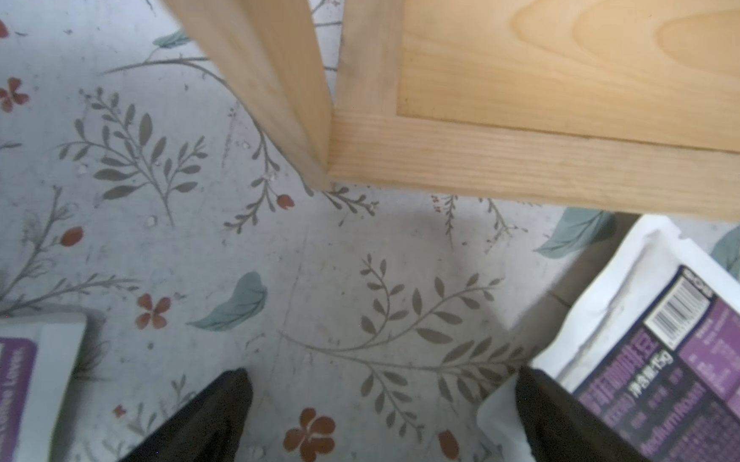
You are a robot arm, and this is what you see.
So how far away from us is point x=469, y=421 in this picture, in m? A rough figure will do. Number only.

0.10

Guess how far point x=40, y=356 is from the lens. Answer in m. A rough figure will do. Number only.

0.09

Tell me if point x=175, y=51 is beyond 0.07 m from the camera. (Y/N)

Y

